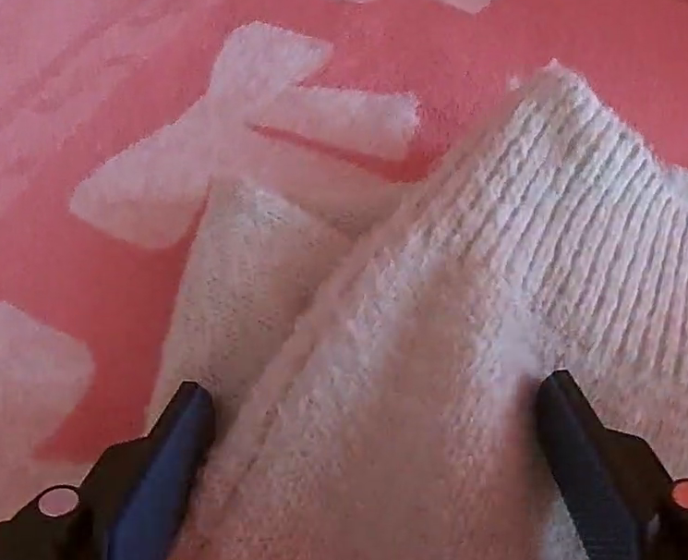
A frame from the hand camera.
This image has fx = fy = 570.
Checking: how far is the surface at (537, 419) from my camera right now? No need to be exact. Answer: 109 mm
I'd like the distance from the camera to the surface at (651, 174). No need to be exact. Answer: 143 mm
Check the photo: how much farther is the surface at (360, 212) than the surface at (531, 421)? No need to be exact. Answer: 49 mm
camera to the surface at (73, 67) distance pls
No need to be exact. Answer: 190 mm
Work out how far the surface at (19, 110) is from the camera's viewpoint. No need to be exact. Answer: 177 mm
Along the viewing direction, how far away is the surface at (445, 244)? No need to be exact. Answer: 125 mm
